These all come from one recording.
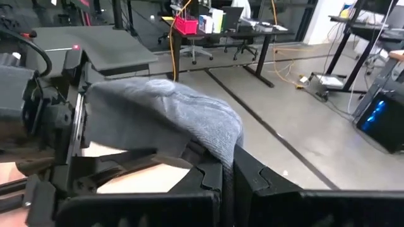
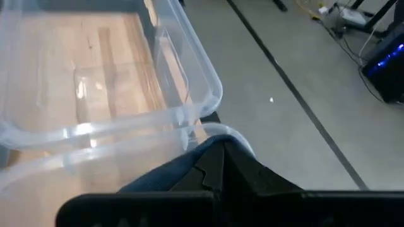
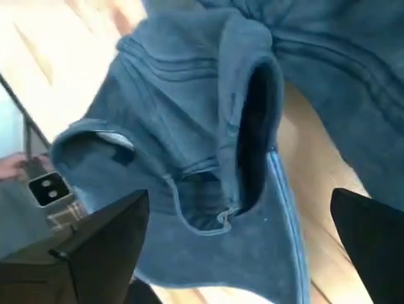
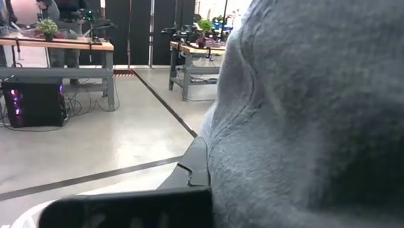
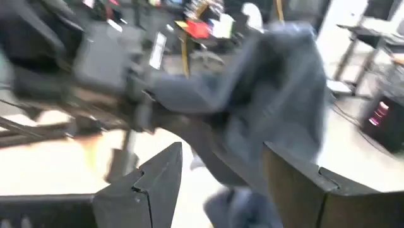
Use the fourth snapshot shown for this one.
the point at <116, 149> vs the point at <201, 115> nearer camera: point at <116, 149>
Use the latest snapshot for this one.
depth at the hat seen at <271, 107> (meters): 0.2
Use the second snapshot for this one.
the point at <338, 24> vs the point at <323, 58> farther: point at <338, 24>
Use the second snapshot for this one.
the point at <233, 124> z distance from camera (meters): 1.4
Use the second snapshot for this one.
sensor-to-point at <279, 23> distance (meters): 2.4
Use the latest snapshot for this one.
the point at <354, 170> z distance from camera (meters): 1.8
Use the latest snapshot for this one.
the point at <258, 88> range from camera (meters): 0.2
